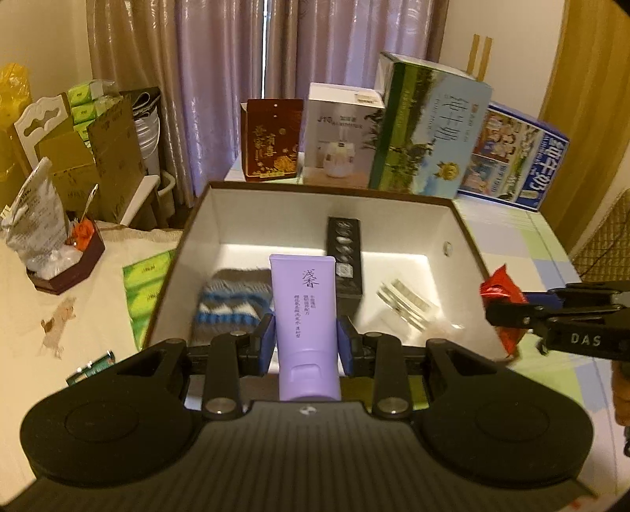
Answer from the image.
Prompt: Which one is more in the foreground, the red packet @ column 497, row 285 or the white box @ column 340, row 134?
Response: the red packet

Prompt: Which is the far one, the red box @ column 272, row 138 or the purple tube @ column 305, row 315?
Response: the red box

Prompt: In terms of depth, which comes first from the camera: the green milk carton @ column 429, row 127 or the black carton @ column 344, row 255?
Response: the black carton

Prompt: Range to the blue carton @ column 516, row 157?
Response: 52.6 cm

